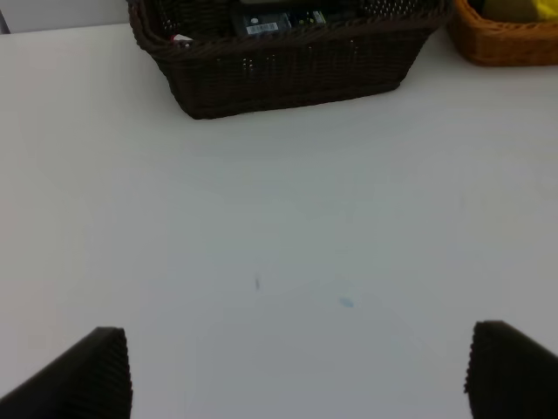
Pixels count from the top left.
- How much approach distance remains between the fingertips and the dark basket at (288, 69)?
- approx. 41.5 centimetres
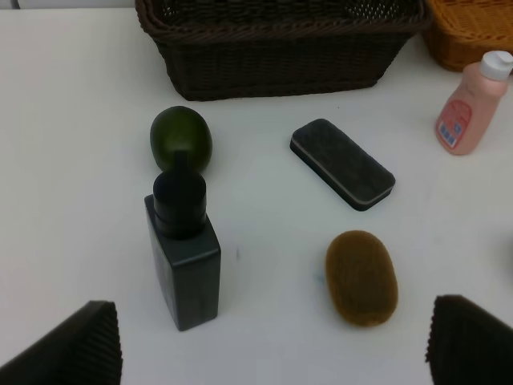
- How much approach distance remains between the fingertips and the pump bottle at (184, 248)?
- approx. 16.4 centimetres
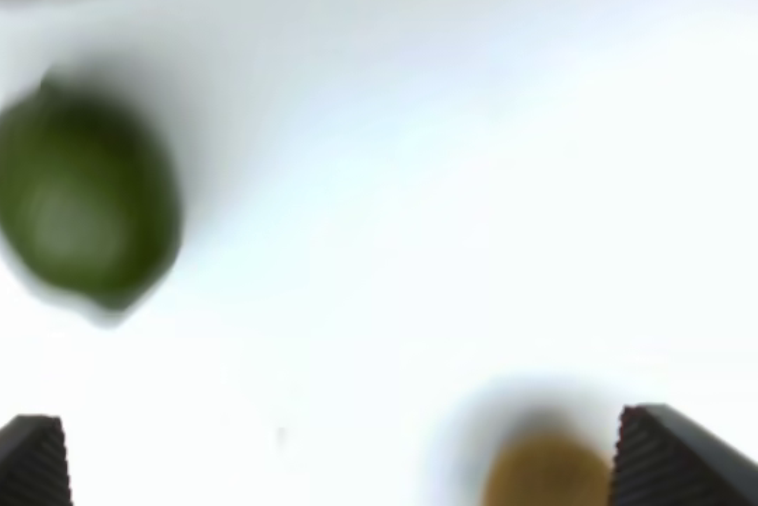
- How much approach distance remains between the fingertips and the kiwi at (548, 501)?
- approx. 14.3 centimetres
